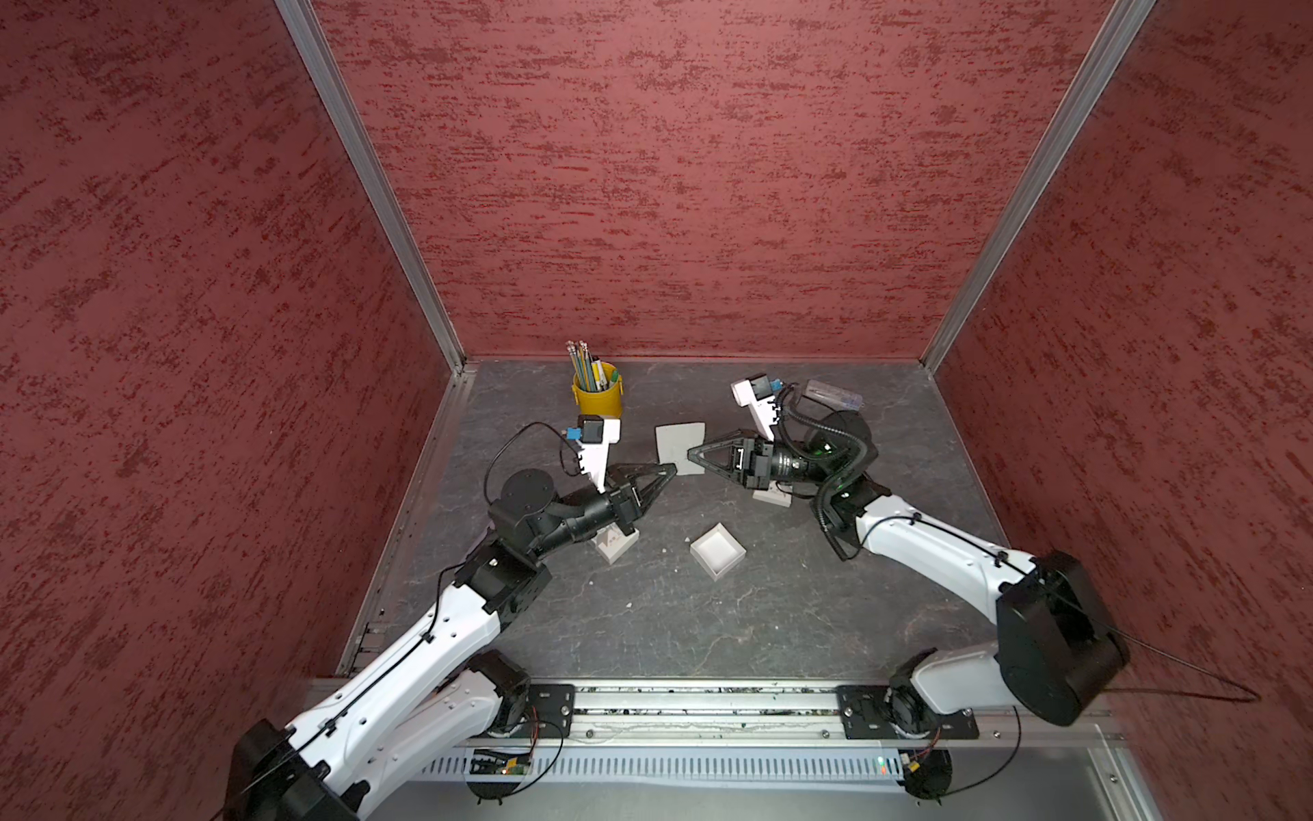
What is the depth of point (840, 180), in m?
0.908
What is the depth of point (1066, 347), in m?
0.848
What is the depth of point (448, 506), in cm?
97.9
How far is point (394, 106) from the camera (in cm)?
82.2
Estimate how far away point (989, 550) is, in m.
0.496
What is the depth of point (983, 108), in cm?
82.4
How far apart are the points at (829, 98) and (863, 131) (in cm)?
8.8
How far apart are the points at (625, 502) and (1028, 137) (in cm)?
93.7
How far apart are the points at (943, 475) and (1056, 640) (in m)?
0.655
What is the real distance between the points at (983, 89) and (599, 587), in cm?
104.7
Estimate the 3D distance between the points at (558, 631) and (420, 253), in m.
0.802
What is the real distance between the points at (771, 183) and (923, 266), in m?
0.405
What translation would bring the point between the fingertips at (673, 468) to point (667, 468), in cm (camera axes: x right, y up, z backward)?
-0.8, 0.0, 1.1
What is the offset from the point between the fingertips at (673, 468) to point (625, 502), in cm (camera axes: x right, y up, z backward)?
-5.7, -3.2, 7.3
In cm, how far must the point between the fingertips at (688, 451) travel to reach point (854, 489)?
22.3
